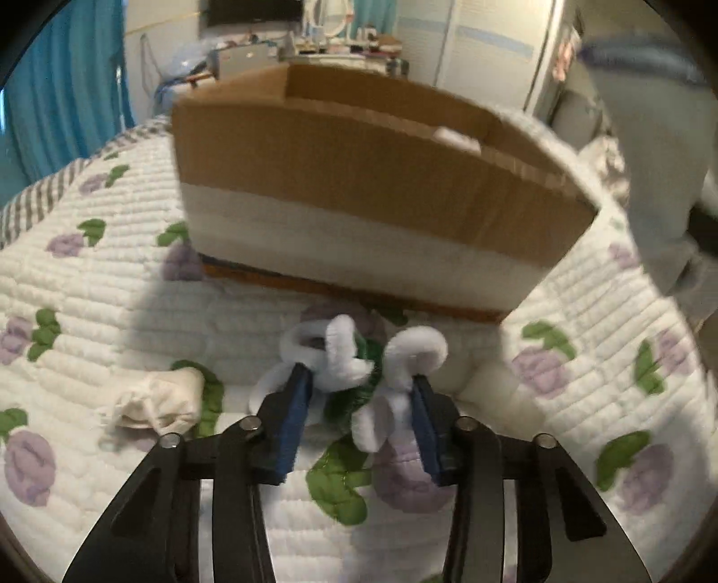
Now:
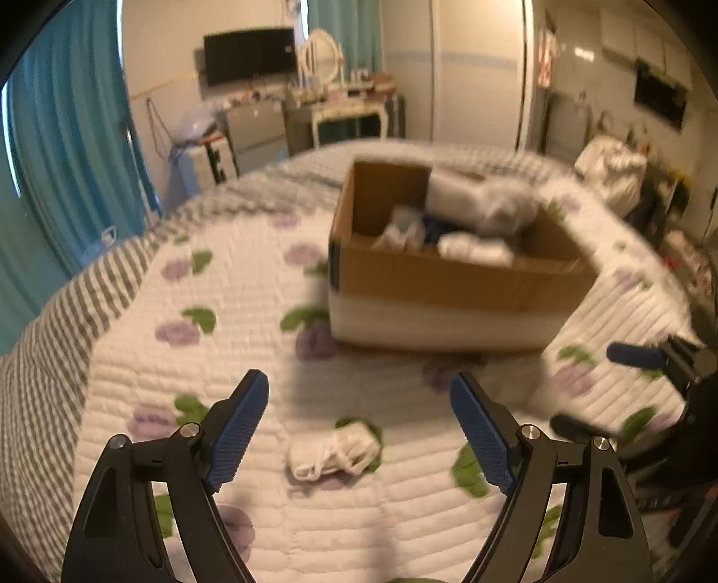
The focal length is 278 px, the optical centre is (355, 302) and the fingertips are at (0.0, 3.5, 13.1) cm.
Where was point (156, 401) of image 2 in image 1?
[23, 313]
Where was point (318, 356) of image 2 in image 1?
[183, 278]
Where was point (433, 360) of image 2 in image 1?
[328, 303]
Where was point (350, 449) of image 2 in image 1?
[161, 403]
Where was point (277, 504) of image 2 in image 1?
[85, 451]
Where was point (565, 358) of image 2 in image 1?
[531, 339]
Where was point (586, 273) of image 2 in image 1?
[579, 198]
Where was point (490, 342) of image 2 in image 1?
[418, 287]
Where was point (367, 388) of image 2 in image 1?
[221, 324]
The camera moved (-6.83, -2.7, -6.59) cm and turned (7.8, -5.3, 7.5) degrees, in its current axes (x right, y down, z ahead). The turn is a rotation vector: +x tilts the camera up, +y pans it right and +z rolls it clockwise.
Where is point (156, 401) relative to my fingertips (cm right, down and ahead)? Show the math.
Match in image 1: (23, 313)
Lens distortion: too large to triangulate
Estimated depth: about 16.5 cm
Right of the camera: about -15.5 cm
Down from the camera: about 7.7 cm
From the fingertips = (right, down, depth) - fingertips = (-15.5, 7.7, 16.5) - (0.0, 3.5, 13.1) = (-15.5, 4.2, 3.4) cm
Would closing now pinch that exact spot? no
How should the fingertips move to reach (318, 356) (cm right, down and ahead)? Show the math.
Match in image 1: (183, 278)
Lens distortion: too large to triangulate
Estimated depth: about 23.4 cm
Right of the camera: about -3.2 cm
Down from the camera: about 4.7 cm
From the fingertips = (right, down, depth) - fingertips = (-3.2, 4.7, 23.4) - (0.0, 3.5, 13.1) = (-3.2, 1.2, 10.3) cm
Would closing now pinch that exact spot? no
